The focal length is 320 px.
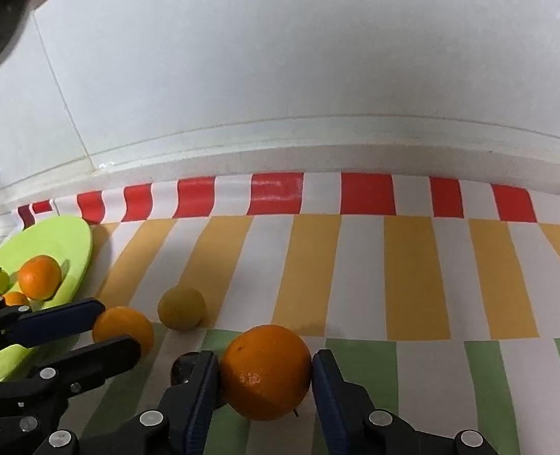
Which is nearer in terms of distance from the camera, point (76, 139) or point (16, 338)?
point (16, 338)

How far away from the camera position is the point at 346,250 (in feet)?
0.685

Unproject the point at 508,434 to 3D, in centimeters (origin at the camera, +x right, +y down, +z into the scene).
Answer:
(11.3, 9.2, 9.6)

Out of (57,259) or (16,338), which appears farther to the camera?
(57,259)

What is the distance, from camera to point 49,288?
197mm

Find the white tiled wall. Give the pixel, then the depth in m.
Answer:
(312, 49), 0.211 m

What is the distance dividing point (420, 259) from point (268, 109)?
0.163 meters

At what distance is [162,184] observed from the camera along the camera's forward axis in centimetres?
28.1

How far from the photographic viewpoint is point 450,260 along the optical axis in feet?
0.616

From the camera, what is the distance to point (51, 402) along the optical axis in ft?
0.257

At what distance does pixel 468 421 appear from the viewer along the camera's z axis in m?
0.108

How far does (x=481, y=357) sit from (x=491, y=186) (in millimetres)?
158

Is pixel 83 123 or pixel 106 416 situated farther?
pixel 83 123

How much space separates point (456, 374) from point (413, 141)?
17.7 cm

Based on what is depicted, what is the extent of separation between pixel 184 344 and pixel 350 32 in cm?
24.0

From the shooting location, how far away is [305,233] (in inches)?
8.96

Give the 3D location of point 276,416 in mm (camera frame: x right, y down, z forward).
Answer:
(-1, 71, 103)

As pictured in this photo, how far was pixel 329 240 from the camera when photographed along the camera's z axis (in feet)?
0.717

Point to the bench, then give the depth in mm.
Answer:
[414,280], 180 mm
